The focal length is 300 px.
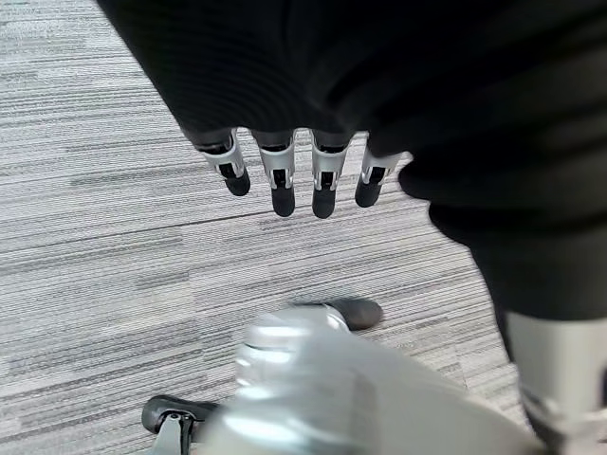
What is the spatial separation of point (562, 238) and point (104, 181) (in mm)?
647

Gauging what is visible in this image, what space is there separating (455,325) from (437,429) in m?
0.536

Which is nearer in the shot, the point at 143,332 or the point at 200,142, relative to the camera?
the point at 200,142

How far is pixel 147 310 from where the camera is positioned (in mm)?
515

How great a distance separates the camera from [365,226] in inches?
23.29

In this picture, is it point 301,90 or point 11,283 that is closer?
point 301,90

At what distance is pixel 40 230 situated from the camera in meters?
0.498

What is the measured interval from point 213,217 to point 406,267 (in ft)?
1.313

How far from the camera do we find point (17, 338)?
1.510 ft

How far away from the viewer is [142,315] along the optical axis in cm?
51.2

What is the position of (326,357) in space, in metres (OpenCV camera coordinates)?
(0.015, 0.094, 0.249)

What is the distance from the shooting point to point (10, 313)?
465mm

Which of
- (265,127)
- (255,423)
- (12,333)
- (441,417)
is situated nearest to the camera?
(265,127)

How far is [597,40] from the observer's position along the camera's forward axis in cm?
4.5

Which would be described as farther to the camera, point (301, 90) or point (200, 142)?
point (200, 142)

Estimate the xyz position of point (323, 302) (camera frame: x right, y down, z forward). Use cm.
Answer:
(2.8, 11.0, 56.8)

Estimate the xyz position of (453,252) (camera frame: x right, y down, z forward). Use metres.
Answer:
(0.315, 0.013, 0.640)

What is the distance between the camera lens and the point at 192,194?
56.7 centimetres

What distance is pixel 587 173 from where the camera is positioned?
0.055 metres

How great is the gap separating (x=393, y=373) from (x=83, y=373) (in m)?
0.511

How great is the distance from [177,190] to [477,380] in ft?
2.400

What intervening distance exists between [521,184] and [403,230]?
570mm

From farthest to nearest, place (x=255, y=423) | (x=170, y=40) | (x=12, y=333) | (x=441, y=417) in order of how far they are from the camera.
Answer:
1. (x=12, y=333)
2. (x=255, y=423)
3. (x=441, y=417)
4. (x=170, y=40)
